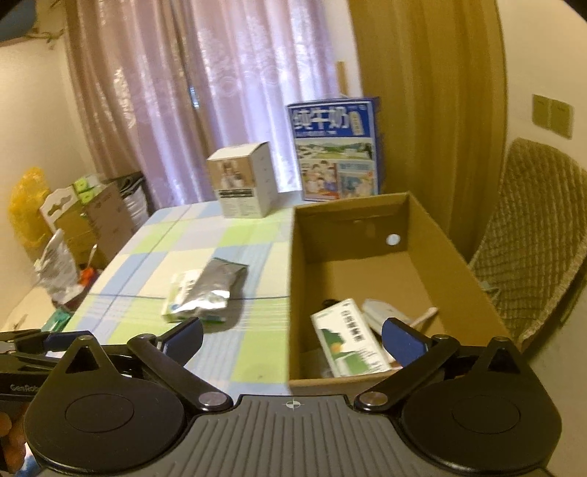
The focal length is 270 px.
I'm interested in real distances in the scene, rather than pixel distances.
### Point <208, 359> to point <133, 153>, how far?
177.0 cm.

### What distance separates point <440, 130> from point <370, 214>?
48.3 cm.

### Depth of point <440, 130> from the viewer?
68.7 cm.

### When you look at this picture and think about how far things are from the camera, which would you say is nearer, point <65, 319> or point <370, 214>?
Point <370, 214>.

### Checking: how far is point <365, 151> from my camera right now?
61.0 cm.

